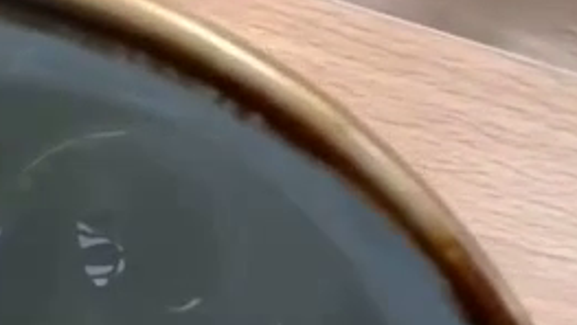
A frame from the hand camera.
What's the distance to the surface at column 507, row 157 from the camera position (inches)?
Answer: 6.4 in.
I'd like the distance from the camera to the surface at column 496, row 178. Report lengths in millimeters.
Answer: 162 mm.
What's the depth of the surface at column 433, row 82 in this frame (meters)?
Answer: 0.159 m.
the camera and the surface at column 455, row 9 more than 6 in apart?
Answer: Yep.
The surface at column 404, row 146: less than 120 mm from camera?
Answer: Nope.
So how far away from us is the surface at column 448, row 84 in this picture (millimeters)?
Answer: 159 mm.
